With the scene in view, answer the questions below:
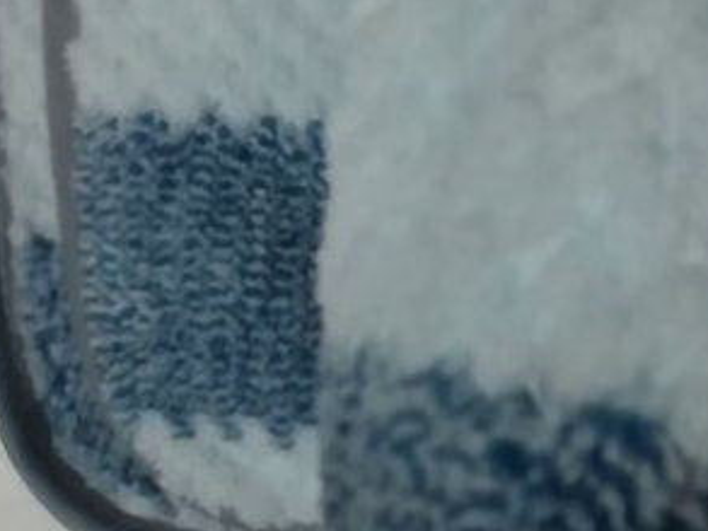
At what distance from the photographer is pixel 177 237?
0.22 meters

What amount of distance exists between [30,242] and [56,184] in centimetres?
1.1

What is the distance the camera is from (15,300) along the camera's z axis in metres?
0.23

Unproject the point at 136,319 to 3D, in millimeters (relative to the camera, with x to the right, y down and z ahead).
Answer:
(-33, 8, 223)

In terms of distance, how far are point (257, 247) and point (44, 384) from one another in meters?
0.04

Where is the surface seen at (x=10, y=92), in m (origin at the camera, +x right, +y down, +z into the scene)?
(-0.052, -0.026, 0.227)

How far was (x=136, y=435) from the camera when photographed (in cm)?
22.9

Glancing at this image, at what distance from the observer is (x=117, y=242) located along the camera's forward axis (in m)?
0.22

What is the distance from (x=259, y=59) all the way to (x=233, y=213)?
0.02 meters

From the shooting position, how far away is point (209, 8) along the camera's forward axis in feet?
0.69

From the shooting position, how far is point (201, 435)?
0.23m

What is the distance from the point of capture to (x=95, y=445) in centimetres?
23.4

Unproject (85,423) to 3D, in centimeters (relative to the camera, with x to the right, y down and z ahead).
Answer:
(-4.2, 2.5, 23.3)

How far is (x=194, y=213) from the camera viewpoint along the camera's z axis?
216 millimetres

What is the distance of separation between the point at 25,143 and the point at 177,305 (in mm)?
35

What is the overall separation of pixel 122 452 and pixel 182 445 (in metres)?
0.01

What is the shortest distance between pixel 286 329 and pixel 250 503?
31 millimetres

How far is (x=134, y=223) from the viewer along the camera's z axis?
22.0 centimetres
